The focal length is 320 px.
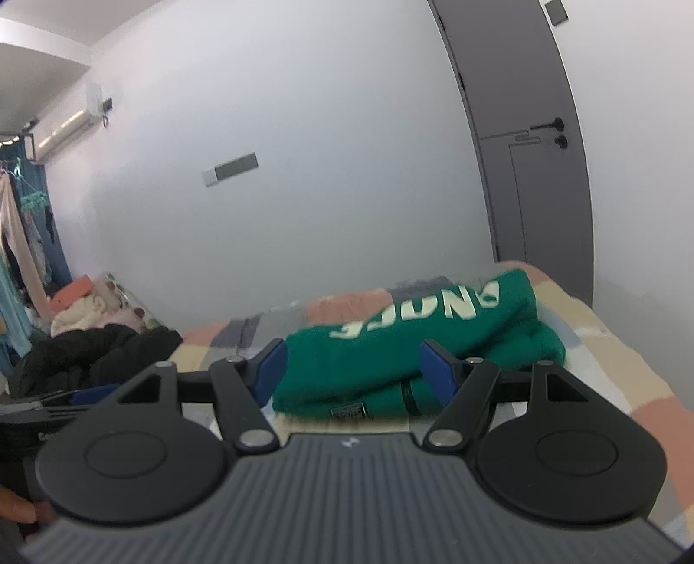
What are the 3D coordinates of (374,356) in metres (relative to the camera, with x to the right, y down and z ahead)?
(0.033, 0.126, 0.468)

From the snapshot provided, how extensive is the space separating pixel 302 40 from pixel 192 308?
5.620ft

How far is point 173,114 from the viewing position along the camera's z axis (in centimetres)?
152.1

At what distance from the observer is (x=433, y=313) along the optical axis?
50.5cm

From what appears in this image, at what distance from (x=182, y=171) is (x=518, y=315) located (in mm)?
1817

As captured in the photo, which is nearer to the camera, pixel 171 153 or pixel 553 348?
pixel 553 348

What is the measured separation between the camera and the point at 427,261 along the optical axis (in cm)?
180.1

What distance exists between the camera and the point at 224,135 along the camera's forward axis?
1.574 meters

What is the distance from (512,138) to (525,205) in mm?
320

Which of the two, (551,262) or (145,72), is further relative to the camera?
(145,72)

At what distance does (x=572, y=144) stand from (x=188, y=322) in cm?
222.7

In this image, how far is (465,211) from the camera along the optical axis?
172.8cm

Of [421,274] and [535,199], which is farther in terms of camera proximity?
[421,274]

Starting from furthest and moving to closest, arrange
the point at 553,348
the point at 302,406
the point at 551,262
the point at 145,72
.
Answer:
the point at 145,72
the point at 551,262
the point at 302,406
the point at 553,348

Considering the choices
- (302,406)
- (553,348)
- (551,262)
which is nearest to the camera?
(553,348)

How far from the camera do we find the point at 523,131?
1.162 meters

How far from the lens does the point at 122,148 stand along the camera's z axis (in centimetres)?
155.8

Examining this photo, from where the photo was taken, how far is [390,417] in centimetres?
42.4

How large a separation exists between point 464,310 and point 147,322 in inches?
78.52

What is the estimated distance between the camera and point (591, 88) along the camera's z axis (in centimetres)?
68.5

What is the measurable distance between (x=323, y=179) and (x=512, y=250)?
1068 mm

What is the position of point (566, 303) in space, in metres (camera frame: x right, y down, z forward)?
(0.430, 0.064, 0.545)

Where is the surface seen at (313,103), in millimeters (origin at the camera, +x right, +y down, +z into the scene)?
(-203, -887, 1547)
